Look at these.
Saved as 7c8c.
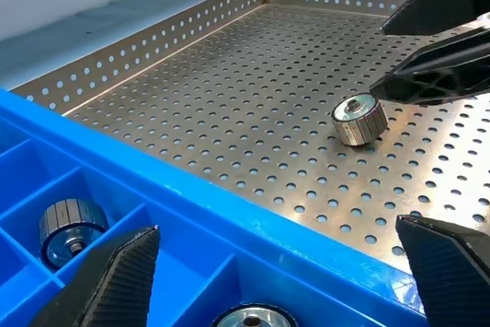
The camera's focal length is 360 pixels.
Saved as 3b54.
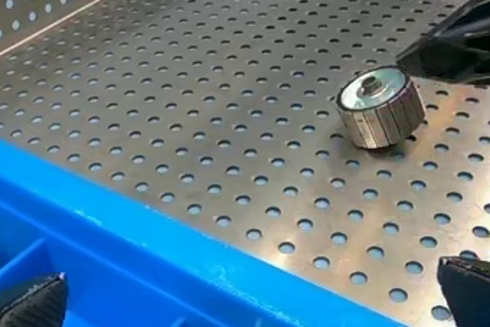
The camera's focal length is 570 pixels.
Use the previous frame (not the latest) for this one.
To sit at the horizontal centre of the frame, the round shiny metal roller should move left.
